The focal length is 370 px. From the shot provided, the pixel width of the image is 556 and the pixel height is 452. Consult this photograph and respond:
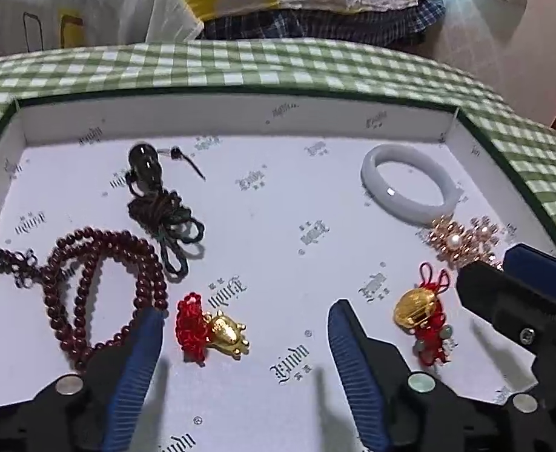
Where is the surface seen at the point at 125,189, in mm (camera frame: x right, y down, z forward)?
(-84, -20, 191)

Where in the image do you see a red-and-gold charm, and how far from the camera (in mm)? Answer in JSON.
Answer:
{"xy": [209, 327], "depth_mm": 142}

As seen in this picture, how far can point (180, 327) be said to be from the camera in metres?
0.138

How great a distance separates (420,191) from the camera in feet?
0.783

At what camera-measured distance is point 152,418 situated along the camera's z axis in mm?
119

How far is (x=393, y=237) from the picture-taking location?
0.673 feet

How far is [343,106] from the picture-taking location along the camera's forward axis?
0.249m

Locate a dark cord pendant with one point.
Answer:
[158,205]

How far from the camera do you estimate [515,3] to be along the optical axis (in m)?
1.100

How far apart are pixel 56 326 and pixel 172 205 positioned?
0.082 metres

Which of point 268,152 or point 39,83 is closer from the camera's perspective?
point 268,152

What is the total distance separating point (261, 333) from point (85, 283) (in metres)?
0.078

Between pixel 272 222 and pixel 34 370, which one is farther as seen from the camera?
pixel 272 222

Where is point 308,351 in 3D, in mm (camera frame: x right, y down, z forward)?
(13, 53, 150)

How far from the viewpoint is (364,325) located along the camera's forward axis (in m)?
0.164

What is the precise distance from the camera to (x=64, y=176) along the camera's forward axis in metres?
0.188

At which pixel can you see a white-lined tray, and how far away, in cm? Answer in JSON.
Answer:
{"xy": [241, 115], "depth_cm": 23.3}

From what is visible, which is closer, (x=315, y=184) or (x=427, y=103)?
(x=315, y=184)

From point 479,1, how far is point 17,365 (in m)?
1.815

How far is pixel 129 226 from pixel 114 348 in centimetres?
9.7
